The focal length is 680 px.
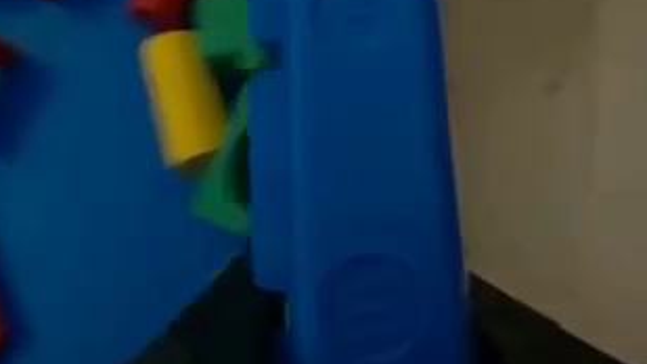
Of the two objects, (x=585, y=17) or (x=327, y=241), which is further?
(x=585, y=17)

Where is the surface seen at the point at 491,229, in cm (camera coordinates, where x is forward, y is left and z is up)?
(27.5, -6.6, -1.8)

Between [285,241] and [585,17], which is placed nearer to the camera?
[285,241]

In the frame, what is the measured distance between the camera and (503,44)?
0.290 meters

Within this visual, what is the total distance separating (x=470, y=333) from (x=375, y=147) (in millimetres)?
23

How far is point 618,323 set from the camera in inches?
9.97

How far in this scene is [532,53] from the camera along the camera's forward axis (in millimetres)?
285

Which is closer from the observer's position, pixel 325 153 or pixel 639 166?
pixel 325 153

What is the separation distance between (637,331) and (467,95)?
11.1cm

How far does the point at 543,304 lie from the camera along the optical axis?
263 mm

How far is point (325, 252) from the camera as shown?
0.254 feet

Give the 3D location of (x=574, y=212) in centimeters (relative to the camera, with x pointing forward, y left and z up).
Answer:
(26.6, -9.6, -1.1)

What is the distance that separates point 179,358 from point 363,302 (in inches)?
0.83

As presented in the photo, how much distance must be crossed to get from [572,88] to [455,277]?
0.734ft

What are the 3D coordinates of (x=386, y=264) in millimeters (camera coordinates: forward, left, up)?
(76, -7, -9)

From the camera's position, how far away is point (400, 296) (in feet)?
0.246

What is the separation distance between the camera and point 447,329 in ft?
0.242

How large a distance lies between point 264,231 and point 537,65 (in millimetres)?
226

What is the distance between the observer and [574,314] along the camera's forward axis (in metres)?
0.258

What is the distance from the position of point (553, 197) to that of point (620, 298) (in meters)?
0.043

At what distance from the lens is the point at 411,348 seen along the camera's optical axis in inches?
2.90
